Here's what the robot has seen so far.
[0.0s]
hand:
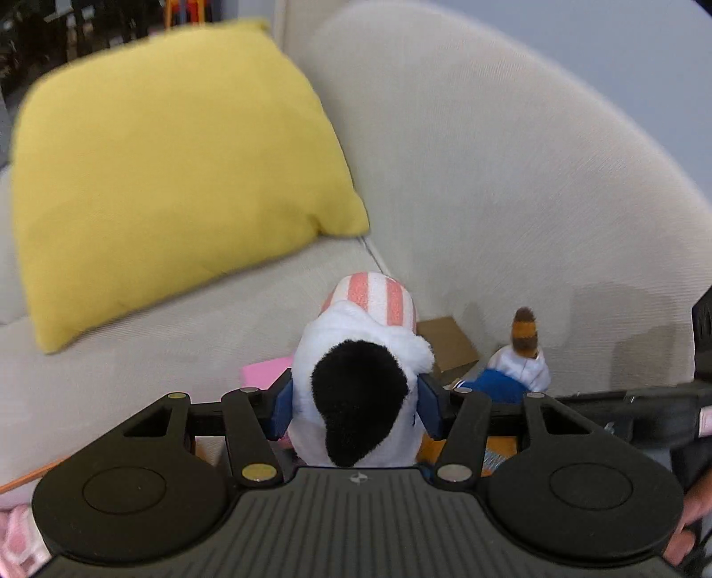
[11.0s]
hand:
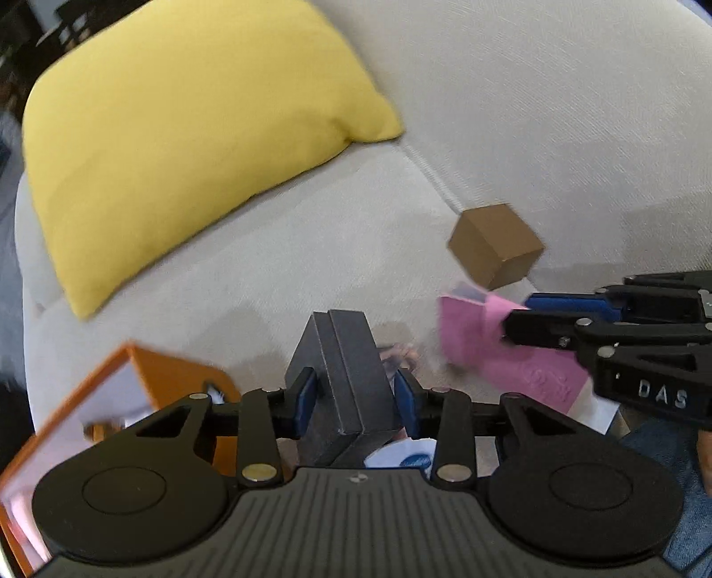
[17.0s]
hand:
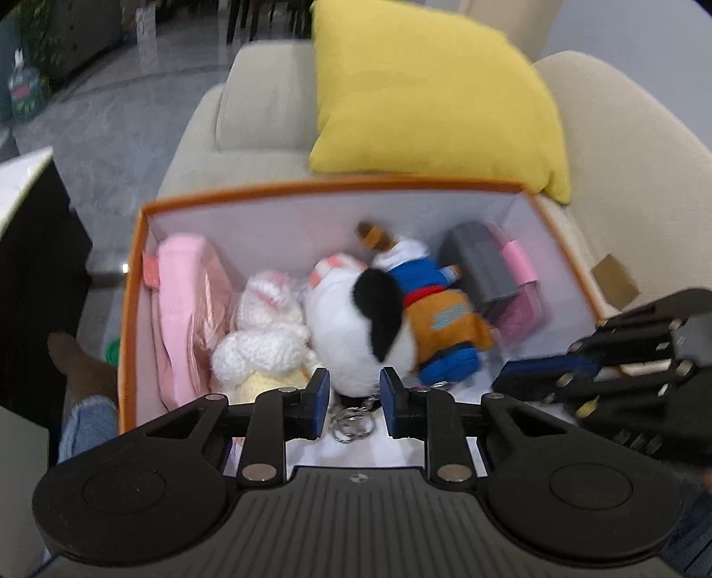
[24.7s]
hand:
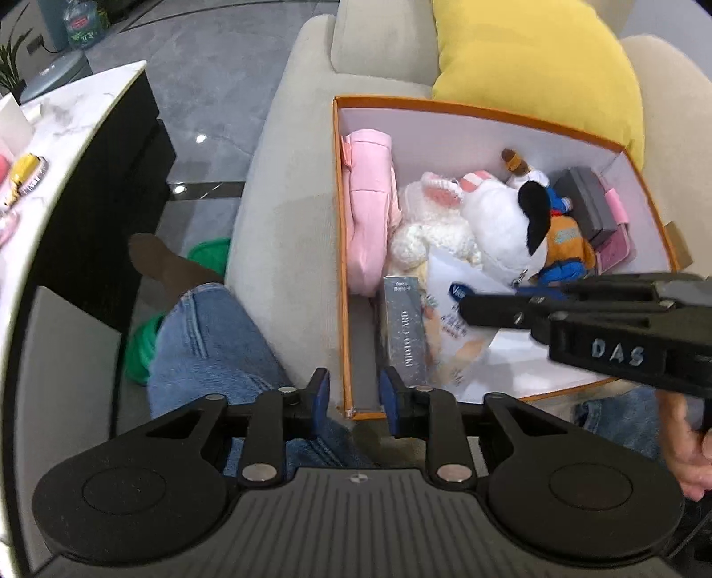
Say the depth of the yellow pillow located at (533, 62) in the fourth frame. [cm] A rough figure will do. Looks like 32 centimeters.
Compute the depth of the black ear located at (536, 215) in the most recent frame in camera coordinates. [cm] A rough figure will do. Looks like 21 centimeters.
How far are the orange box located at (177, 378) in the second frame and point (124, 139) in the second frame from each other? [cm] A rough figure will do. It comes to 25 centimeters.
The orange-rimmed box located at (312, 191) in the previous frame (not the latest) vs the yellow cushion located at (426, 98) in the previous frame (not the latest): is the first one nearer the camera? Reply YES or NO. YES.
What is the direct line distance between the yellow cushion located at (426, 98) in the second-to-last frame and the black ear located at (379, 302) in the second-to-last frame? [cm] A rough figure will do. approx 32 centimeters
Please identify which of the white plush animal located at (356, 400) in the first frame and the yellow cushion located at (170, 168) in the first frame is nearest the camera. The white plush animal is in front.
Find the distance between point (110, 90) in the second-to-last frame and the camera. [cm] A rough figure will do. Roughly 133 centimeters.
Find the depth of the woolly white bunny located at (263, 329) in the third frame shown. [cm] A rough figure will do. 19 centimeters or so.
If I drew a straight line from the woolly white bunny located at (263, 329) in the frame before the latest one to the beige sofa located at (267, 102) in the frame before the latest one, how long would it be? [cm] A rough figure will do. The distance is about 40 centimeters.
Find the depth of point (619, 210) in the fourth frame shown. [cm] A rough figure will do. Depth: 24 centimeters.
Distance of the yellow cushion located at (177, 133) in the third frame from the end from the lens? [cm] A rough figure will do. 25 centimeters from the camera.
